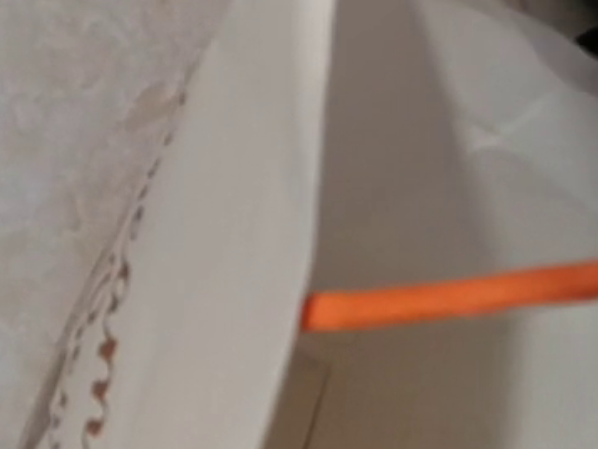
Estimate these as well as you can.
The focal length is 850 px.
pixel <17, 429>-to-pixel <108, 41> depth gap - 5.4 cm
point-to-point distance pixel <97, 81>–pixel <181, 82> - 4.0 cm
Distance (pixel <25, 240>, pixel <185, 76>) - 10.8 cm
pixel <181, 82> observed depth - 39.8 cm
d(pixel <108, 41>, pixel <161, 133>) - 5.3 cm
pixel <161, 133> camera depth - 38.8 cm
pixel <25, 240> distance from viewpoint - 36.2 cm
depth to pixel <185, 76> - 39.9 cm
